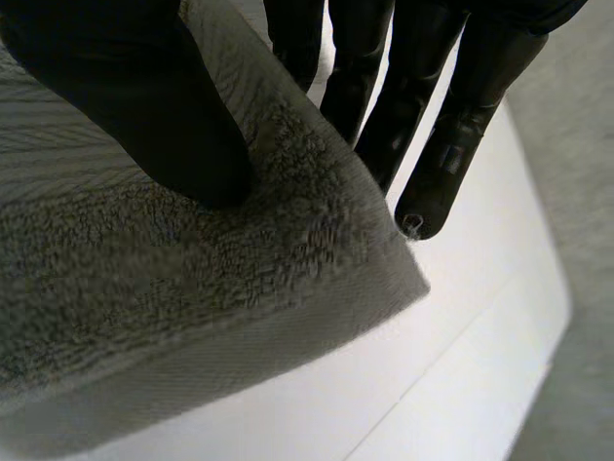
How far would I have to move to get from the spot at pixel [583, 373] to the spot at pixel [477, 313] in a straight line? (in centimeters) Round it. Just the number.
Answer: 39
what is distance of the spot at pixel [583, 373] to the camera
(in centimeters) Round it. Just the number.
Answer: 61
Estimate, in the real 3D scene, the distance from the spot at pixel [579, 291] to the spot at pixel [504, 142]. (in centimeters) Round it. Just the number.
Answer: 26
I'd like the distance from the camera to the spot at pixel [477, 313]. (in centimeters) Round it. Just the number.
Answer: 37
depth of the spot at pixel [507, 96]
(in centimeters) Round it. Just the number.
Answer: 58
